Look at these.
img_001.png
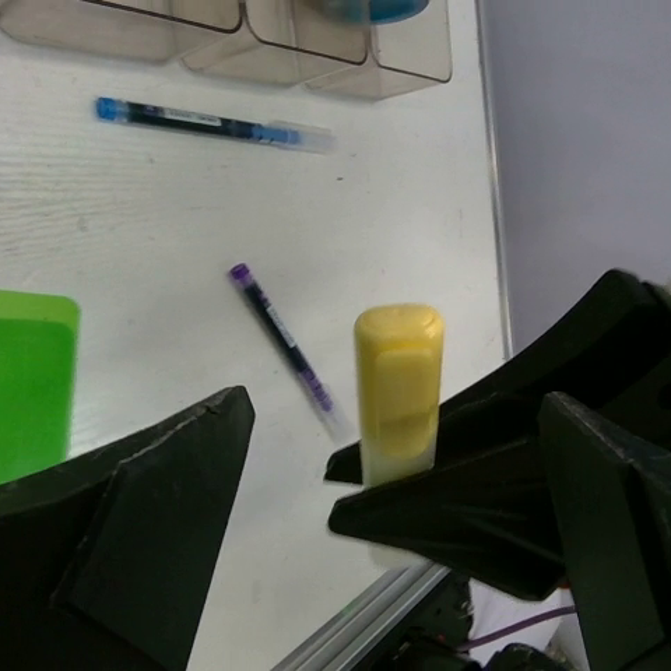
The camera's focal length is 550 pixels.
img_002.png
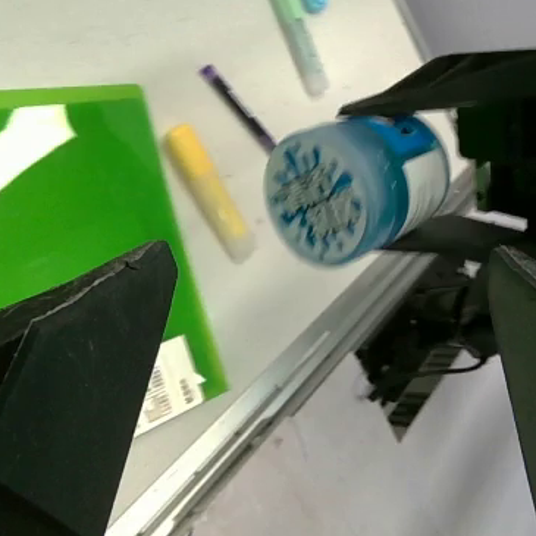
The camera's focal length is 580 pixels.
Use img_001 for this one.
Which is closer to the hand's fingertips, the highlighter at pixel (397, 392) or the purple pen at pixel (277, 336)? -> The highlighter is nearest.
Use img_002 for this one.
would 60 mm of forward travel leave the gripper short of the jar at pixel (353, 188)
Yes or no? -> yes
